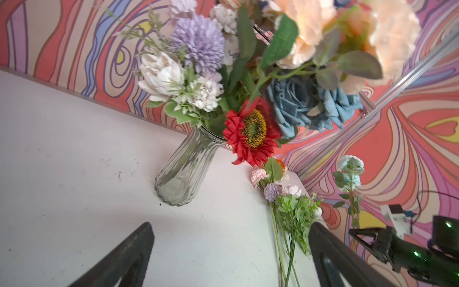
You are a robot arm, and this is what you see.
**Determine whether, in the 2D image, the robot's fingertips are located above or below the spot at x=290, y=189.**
below

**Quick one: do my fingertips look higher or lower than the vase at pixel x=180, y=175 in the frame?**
lower

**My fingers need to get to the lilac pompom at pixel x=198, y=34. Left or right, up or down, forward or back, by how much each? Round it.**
left: 4 centimetres, up: 11 centimetres and forward: 15 centimetres

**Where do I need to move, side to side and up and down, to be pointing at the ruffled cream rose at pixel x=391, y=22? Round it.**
right: 12 centimetres and up: 11 centimetres

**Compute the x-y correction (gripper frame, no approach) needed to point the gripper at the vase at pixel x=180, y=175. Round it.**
left: 10 centimetres and down: 12 centimetres

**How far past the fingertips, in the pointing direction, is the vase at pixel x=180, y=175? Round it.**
20 centimetres

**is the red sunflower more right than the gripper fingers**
yes

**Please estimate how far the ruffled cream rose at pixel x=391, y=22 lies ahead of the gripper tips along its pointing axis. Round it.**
8 centimetres

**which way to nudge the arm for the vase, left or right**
left

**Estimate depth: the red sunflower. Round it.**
22 centimetres

